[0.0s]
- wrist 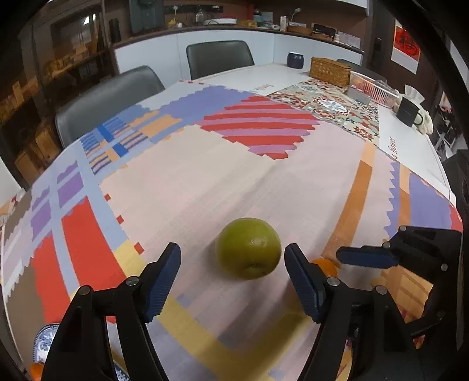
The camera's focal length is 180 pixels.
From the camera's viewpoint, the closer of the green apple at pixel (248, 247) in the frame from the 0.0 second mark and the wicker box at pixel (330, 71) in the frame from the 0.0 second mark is the green apple.
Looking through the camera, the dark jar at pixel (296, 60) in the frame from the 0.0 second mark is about 25.9 inches away.
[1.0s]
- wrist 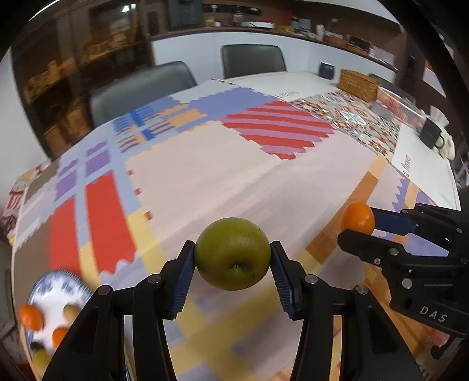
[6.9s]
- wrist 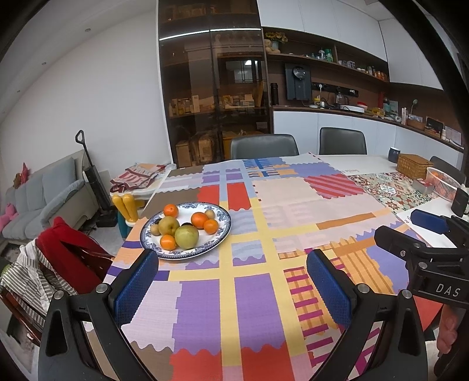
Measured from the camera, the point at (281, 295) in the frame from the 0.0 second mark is 5.1 inches away.
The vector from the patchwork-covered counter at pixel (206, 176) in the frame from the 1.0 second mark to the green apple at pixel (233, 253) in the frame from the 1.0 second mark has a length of 5.9 inches.
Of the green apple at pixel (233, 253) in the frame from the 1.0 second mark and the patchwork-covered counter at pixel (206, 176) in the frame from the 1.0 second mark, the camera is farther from the patchwork-covered counter.
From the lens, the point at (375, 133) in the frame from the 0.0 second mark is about 12.0 inches away.
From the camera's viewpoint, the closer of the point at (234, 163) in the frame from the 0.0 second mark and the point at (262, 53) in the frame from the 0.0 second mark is the point at (234, 163) in the frame from the 0.0 second mark.
